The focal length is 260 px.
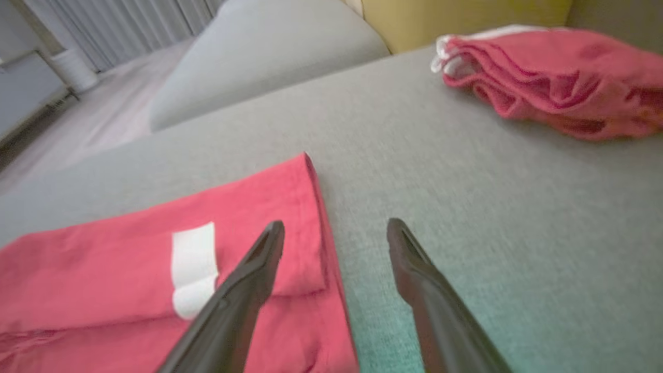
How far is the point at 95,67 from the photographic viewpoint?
3.029 meters

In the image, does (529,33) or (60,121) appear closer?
(529,33)

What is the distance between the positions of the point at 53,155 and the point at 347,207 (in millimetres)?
2212

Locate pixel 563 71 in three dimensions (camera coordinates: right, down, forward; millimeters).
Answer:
(134, -79, 141)

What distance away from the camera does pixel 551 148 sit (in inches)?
6.62

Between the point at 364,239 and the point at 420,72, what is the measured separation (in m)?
0.218

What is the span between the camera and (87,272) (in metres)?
0.167

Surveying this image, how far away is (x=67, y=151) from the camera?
1.485m

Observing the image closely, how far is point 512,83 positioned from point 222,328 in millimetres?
216

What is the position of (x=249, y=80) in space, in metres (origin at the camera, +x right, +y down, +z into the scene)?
(-0.164, -0.254, 0.505)

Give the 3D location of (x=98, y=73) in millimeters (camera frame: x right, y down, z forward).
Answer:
(-2863, -1637, 2990)

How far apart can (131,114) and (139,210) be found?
6.251ft

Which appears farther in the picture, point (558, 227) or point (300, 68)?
point (300, 68)

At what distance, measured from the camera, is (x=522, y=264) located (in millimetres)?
127

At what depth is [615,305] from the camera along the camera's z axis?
0.108 metres

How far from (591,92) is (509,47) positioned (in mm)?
64

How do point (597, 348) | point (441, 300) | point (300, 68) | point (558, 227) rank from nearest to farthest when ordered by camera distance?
point (441, 300) → point (597, 348) → point (558, 227) → point (300, 68)

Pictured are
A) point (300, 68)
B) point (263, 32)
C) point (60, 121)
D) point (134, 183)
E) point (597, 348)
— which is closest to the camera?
point (597, 348)

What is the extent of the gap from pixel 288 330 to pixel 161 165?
22.9 cm

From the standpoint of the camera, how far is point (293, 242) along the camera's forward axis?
0.462ft

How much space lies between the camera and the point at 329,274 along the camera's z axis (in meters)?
0.135

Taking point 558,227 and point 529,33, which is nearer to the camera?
point 558,227

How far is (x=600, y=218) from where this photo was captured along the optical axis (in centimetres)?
13.3
